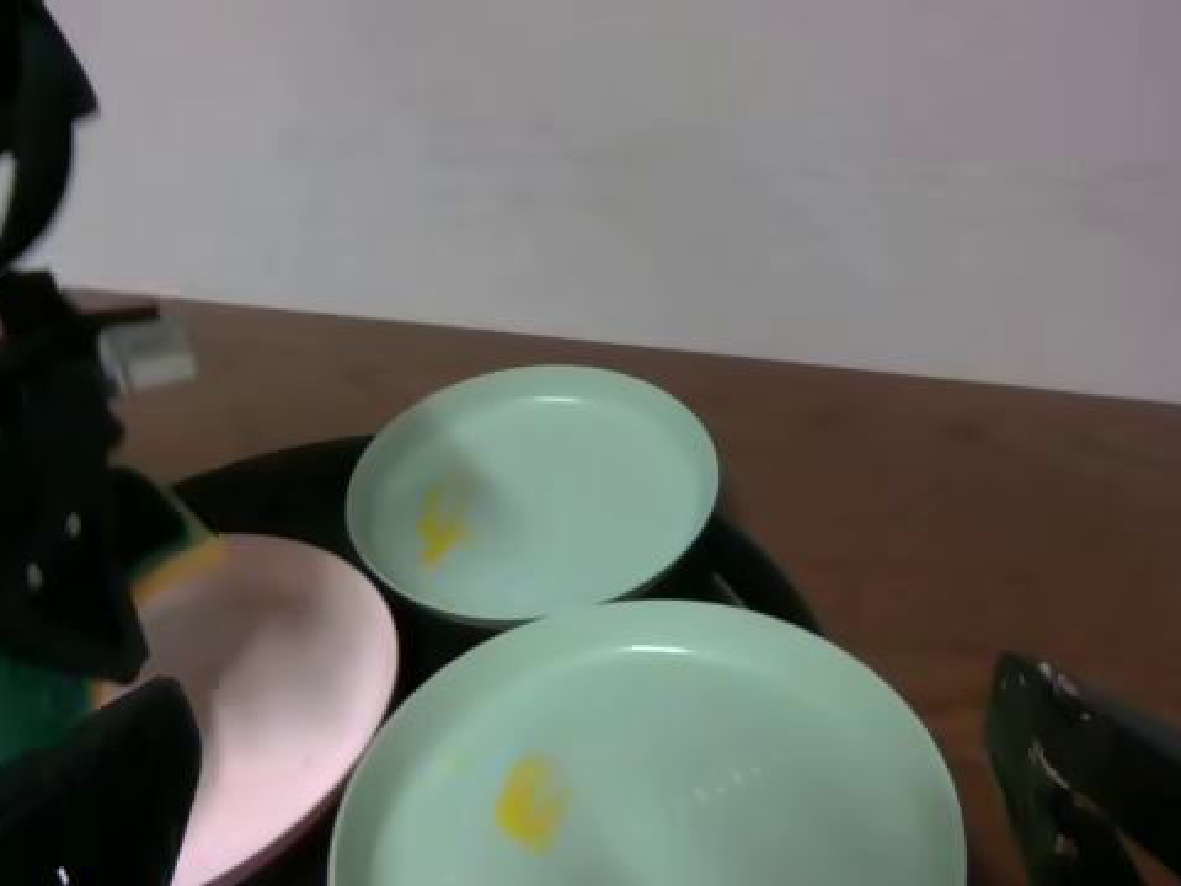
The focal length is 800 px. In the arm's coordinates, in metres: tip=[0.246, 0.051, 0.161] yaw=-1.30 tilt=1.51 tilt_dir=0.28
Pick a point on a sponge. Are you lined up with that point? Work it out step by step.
Sponge: pixel (20, 690)
Going straight down, the gripper lands: below the picture
Offset right in the picture ≈ -0.152 m
Offset up in the picture ≈ 0.092 m
Picture right, in the arm's axes = (cos(yaw), sin(yaw)) = (cos(-1.30), sin(-1.30)) = (0.267, -0.964)
Picture up, in the arm's axes = (-sin(yaw), cos(yaw)) = (0.964, 0.267)
Move = offset right × picture right + offset up × picture up = -0.152 × (0.267, -0.964) + 0.092 × (0.964, 0.267) = (0.048, 0.171) m
Target = tip + move = (0.246, 0.051) + (0.048, 0.171) = (0.294, 0.222) m
Length of the move = √(0.048² + 0.171²) = 0.178 m
Lined up (within 0.02 m)? 0.178 ≥ 0.02, so no
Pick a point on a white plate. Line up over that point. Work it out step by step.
White plate: pixel (279, 665)
Going straight down, the gripper lands: below the picture
Offset right in the picture ≈ -0.122 m
Offset up in the picture ≈ 0.178 m
Picture right, in the arm's axes = (cos(yaw), sin(yaw)) = (cos(-1.30), sin(-1.30)) = (0.267, -0.964)
Picture up, in the arm's axes = (-sin(yaw), cos(yaw)) = (0.964, 0.267)
Move = offset right × picture right + offset up × picture up = -0.122 × (0.267, -0.964) + 0.178 × (0.964, 0.267) = (0.139, 0.165) m
Target = tip + move = (0.246, 0.051) + (0.139, 0.165) = (0.385, 0.216) m
Length of the move = √(0.139² + 0.165²) = 0.216 m
Lined up before moving (within 0.02 m)? 0.216 ≥ 0.02, so no
